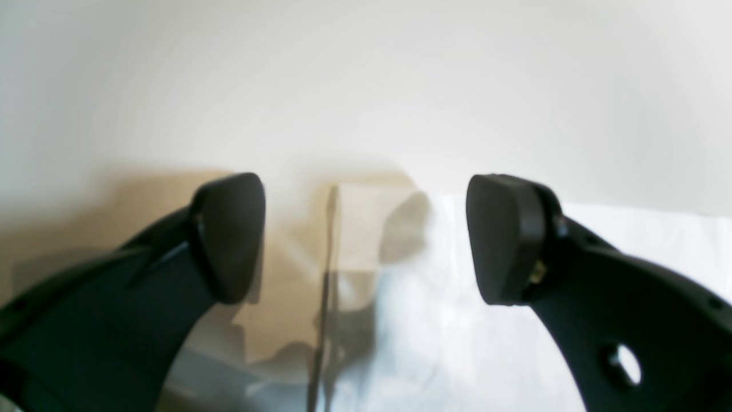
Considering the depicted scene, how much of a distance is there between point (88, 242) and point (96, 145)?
0.110 feet

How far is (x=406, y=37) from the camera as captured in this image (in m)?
0.131

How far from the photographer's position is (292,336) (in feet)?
0.384

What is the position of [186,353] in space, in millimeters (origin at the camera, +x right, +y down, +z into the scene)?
(-66, 51, 110)

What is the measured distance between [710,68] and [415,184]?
0.188 m

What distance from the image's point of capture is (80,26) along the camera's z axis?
0.108 metres

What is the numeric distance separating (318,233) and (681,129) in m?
0.194

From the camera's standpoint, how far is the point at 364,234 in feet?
0.406

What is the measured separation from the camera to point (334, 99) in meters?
0.124

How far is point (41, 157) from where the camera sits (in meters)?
0.103

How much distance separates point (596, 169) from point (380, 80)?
110 mm

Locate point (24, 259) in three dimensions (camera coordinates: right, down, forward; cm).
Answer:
(-11.5, 1.6, 10.0)

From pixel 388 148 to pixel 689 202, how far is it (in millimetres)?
162

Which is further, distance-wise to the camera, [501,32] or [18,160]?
[501,32]

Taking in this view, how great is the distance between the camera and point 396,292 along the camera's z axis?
12.5 centimetres

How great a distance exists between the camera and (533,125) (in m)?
0.140

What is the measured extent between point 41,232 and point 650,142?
10.21 inches

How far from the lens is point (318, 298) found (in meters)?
0.120

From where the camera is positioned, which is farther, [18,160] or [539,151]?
[539,151]

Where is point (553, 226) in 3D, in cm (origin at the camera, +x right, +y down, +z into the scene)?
(4.0, 0.4, 6.9)
